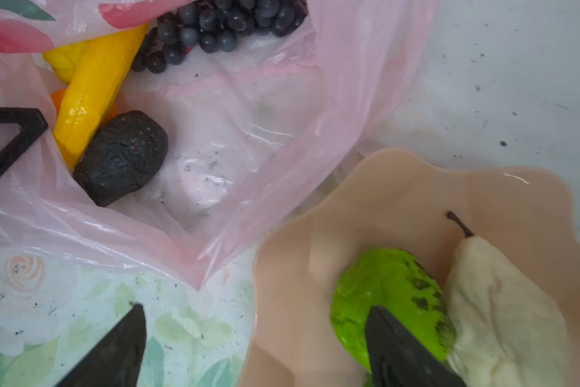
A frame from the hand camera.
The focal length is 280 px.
Q1. If the yellow fruit at pixel (x=102, y=69) swapped spots with whatever lies at the centre of the frame, would the yellow fruit at pixel (x=102, y=69) head left or right?
[1] left
[2] right
A1. 2

Q2. If the bright green fruit at pixel (x=387, y=280) is towed to the left on screen, is it being pulled toward the dark fruit at pixel (x=127, y=150)?
[1] yes
[2] no
A2. 1

Q3. Sweeping the gripper from the image's left edge toward its right edge, which object does it meet first, the bright green fruit at pixel (x=387, y=280) or the yellow fruit at pixel (x=102, y=69)?
[1] the bright green fruit
[2] the yellow fruit
A3. 2

Q4. Reading the camera's view from left to right, is the gripper reached after the dark fruit at pixel (x=127, y=150)?
[1] yes
[2] no
A4. 1

